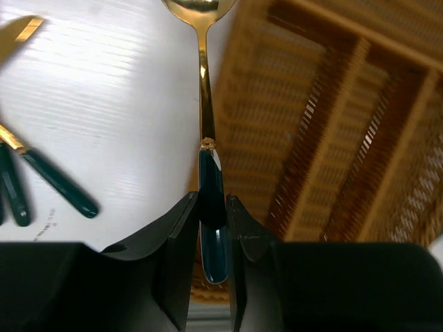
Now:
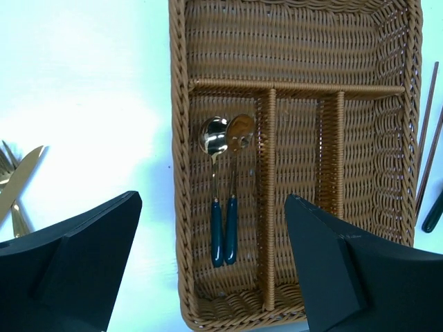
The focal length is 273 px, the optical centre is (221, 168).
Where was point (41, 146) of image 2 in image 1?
[34, 17]
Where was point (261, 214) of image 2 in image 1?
[284, 185]
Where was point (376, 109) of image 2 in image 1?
out of view
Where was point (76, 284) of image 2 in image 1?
on the gripper
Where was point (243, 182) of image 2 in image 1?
[276, 145]
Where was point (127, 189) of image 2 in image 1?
[139, 111]
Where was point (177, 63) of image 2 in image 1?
out of view
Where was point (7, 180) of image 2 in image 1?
out of view
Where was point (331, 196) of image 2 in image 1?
[366, 188]
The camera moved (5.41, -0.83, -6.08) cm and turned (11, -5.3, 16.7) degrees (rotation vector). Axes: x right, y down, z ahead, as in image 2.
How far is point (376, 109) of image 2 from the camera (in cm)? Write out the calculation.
In image 1: out of view, so can't triangulate
Depth ≈ 36.6 cm
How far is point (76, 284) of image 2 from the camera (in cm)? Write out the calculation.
In image 1: it moves with the camera, so can't triangulate
Depth ≈ 8.8 cm
